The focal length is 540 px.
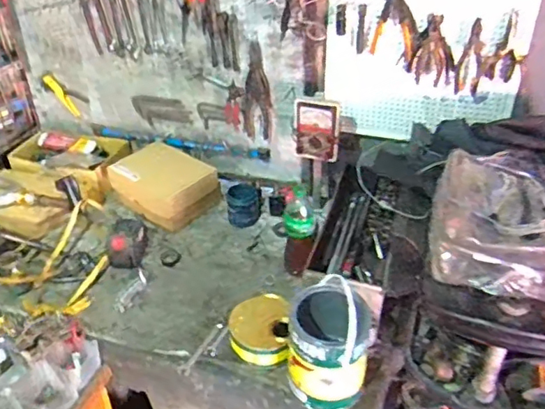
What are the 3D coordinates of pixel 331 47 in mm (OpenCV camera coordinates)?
(163, -432, 1441)

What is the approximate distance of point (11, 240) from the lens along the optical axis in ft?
4.974

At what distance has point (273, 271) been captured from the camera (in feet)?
4.919

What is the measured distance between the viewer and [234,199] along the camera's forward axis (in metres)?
1.641

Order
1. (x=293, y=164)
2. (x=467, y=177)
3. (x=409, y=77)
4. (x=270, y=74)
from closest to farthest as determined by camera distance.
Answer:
(x=467, y=177) < (x=409, y=77) < (x=270, y=74) < (x=293, y=164)

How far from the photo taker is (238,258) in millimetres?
1550

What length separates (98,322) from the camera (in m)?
1.376

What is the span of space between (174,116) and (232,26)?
0.391 meters

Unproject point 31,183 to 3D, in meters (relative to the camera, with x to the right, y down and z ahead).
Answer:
(-0.801, -0.075, 1.801)

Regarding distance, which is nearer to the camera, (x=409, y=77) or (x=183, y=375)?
(x=183, y=375)

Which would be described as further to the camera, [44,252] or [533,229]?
[44,252]

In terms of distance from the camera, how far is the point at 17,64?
5.991 feet

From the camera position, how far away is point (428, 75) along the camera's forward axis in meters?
1.376

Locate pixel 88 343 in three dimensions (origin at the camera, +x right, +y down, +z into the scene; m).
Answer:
(-0.436, 0.326, 1.323)

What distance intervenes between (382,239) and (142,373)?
67.9 cm

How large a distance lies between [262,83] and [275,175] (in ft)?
1.029

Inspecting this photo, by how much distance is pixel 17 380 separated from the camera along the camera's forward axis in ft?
4.227

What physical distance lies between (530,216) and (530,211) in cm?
1.3

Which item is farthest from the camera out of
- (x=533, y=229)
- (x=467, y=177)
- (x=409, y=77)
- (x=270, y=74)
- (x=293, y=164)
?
(x=293, y=164)

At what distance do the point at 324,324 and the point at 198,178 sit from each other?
0.636 m

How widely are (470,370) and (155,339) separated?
2.335 ft

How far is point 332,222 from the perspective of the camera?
60.71 inches

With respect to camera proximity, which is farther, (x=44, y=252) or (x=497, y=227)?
(x=44, y=252)
